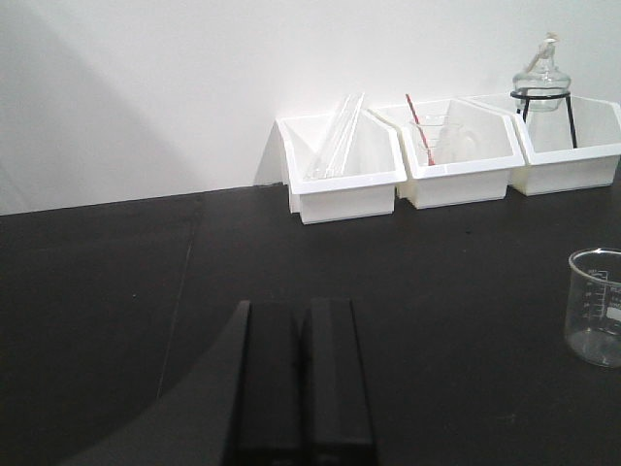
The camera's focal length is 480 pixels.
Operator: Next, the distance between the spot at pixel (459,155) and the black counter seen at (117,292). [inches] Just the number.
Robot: 21.8
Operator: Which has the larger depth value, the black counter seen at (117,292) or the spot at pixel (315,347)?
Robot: black counter seen at (117,292)
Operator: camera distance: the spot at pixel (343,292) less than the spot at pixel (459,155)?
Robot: Yep
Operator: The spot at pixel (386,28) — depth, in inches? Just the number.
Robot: 30.6
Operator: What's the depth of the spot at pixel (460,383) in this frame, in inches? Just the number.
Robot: 13.8
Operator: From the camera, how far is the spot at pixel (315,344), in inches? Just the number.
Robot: 3.8
